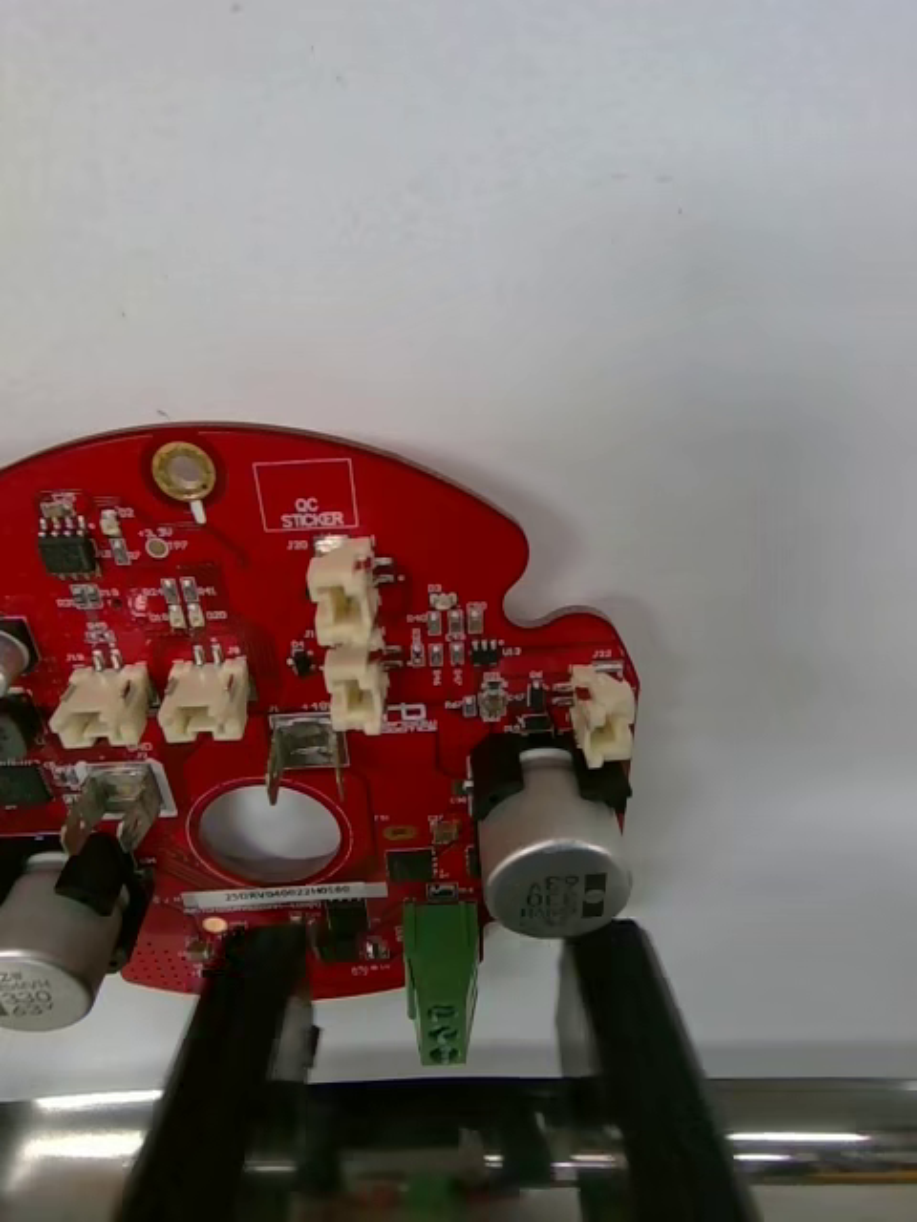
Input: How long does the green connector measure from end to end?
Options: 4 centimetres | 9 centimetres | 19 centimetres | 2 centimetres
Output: 2 centimetres
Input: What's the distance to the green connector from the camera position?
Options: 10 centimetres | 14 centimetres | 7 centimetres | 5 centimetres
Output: 10 centimetres
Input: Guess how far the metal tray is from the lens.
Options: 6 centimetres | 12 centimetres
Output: 12 centimetres
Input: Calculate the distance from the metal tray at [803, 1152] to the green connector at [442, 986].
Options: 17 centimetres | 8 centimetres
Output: 8 centimetres
